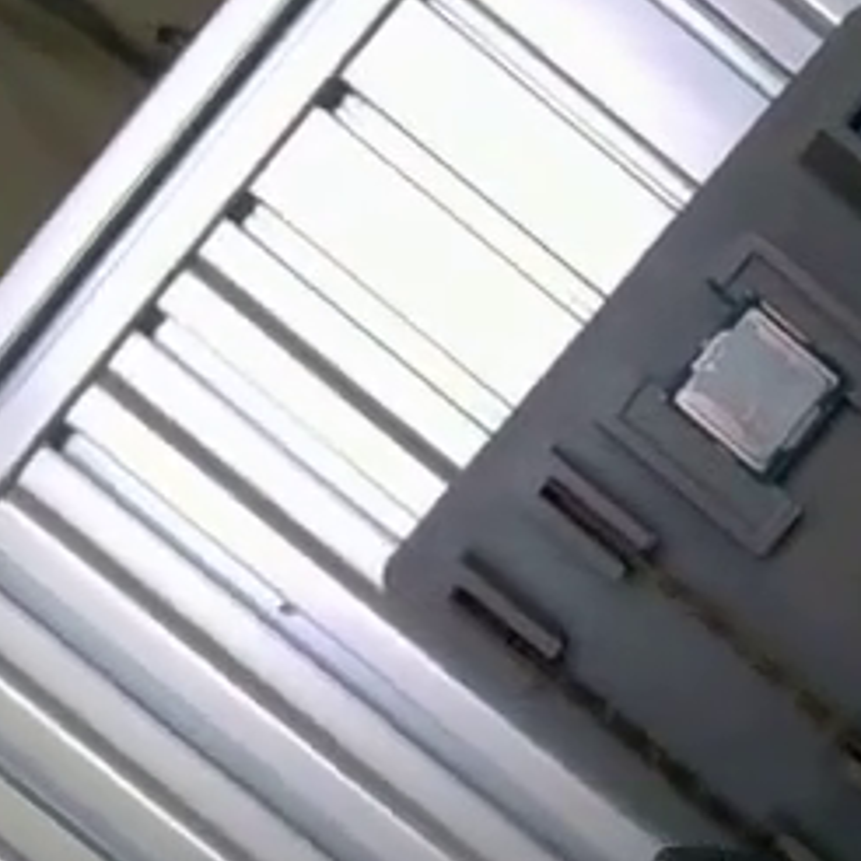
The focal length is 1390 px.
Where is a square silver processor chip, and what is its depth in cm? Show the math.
Pixel: (754, 393)
Endpoints: (703, 345), (811, 434)
Size in the image = sqrt((811 - 703)^2 + (434 - 345)^2) = 140 px
Real size ≈ 3.6 cm
Distance from the camera = focal length * real size / size in the image = 1390 * 3.6 / 140 = 35.7 cm
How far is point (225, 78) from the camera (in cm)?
36.9
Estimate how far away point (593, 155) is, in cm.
37.4
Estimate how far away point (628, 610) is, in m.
0.369
